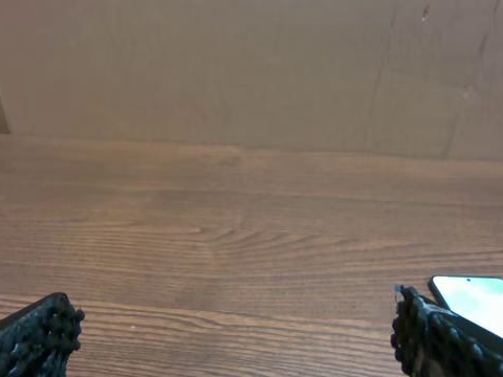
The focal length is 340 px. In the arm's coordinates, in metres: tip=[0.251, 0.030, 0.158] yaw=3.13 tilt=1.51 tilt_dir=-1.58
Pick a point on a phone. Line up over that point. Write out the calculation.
Phone: pixel (483, 298)
Where the gripper would land: below the picture
Error right in the picture ≈ 0.235 m
Error up in the picture ≈ 0.156 m
Picture right, in the arm's axes = (cos(yaw), sin(yaw)) = (cos(3.13), sin(3.13)) = (-1.000, 0.012)
Picture up, in the arm's axes = (-sin(yaw), cos(yaw)) = (-0.012, -1.000)
Move = error right · picture right + error up · picture up = 0.235 · (-1.000, 0.012) + 0.156 · (-0.012, -1.000) = (-0.237, -0.153) m
Goal = tip + move = (0.251, 0.030) + (-0.237, -0.153) = (0.014, -0.123) m
Length of the move = √((-0.237)² + (-0.153)²) = 0.282 m
Lined up already (within 0.02 m)? 0.282 ≥ 0.02, so no
